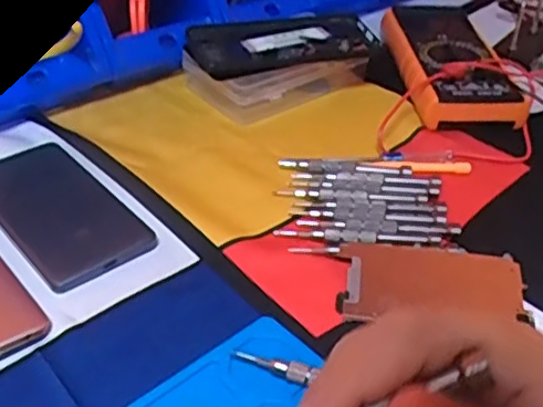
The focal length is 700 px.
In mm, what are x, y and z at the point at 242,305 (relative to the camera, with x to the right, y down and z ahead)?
(-16, 58, 396)

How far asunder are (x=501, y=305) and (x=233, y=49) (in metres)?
0.296

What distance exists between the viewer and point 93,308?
391 millimetres

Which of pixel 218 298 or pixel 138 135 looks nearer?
pixel 218 298

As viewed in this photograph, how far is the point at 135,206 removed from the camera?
0.454 m

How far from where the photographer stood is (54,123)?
0.527 metres

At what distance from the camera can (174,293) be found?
0.405 m

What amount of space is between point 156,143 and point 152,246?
0.116 metres

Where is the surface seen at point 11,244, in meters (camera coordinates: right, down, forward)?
(-0.157, 0.025, 0.426)

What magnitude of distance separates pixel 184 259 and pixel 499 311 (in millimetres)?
189

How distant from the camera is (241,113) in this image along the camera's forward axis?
0.558 m

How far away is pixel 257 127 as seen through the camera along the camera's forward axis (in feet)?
1.769

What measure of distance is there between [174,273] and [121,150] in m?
0.129

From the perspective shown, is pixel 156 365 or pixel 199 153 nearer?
pixel 156 365

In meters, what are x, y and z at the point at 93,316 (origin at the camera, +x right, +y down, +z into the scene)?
(-0.098, 0.063, 0.387)

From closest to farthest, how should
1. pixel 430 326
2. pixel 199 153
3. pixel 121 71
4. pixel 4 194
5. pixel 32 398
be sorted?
pixel 430 326 → pixel 32 398 → pixel 4 194 → pixel 199 153 → pixel 121 71

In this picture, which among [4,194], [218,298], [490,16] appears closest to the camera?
[218,298]

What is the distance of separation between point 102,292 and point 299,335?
0.115 meters

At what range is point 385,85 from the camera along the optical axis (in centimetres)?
61.0

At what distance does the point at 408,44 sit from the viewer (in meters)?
0.609

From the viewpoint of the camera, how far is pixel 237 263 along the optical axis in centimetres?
42.1

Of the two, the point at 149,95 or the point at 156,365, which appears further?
the point at 149,95

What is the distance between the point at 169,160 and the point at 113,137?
5.4cm
